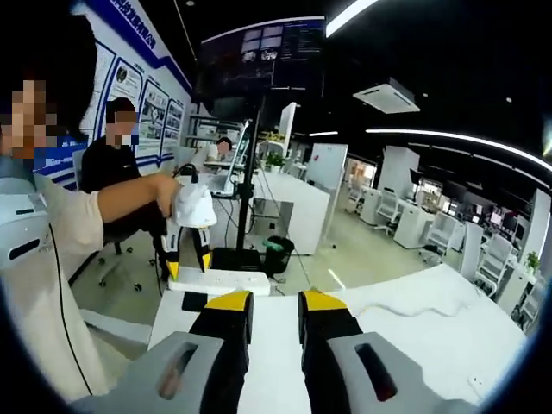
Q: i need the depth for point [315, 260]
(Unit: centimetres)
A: ~200.2 centimetres
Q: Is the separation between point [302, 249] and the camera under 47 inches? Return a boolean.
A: false
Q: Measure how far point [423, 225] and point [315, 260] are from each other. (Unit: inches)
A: ~97.5 inches
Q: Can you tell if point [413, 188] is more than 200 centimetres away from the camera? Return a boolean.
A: true
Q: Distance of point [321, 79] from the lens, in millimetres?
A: ~458 millimetres
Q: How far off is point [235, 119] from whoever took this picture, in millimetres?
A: ~1056 millimetres
